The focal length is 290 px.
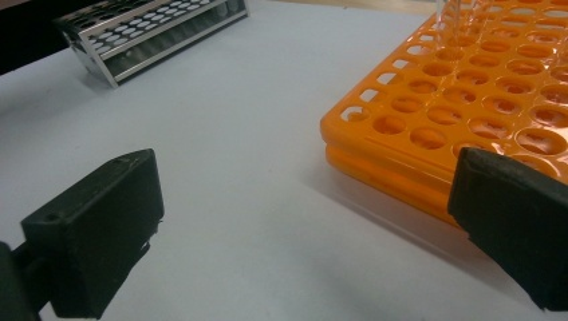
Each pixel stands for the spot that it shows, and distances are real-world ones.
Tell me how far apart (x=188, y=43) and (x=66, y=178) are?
25.2cm

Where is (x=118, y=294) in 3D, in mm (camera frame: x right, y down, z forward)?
(-99, 81, 174)

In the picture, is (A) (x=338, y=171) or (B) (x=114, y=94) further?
(B) (x=114, y=94)

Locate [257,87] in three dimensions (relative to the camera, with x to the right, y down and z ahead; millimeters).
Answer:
(-28, -79, 317)

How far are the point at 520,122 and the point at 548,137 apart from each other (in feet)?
0.045

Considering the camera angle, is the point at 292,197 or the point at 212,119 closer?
the point at 292,197

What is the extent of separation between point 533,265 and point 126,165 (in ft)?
0.325

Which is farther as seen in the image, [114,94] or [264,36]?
[264,36]

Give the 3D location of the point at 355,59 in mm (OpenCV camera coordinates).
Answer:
(81, -113, 325)

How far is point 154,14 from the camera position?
392 mm

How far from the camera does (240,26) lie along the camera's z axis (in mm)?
454

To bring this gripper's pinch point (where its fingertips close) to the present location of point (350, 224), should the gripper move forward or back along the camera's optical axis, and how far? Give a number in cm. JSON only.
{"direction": "forward", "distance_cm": 7.1}

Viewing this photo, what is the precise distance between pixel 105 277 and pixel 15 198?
0.887 feet

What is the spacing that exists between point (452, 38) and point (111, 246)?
0.252m

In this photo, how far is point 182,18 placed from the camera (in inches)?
15.78

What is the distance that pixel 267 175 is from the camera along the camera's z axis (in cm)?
22.3

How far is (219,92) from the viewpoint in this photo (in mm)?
323

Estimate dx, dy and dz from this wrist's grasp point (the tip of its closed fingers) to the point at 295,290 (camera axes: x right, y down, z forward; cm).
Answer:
(-0.2, 6.5, 4.7)

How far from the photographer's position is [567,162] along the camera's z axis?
131mm

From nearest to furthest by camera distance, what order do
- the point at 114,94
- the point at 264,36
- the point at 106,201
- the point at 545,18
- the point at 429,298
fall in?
1. the point at 106,201
2. the point at 429,298
3. the point at 545,18
4. the point at 114,94
5. the point at 264,36

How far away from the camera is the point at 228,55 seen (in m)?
0.387

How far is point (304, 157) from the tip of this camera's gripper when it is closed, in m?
0.119

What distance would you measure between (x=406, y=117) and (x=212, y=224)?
14.2 centimetres

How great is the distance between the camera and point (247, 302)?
159mm

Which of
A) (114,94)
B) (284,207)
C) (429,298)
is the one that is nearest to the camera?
(429,298)

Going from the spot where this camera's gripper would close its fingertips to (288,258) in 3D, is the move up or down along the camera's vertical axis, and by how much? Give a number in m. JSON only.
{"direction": "down", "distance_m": 0.052}

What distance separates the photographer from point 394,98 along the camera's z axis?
18.4 cm
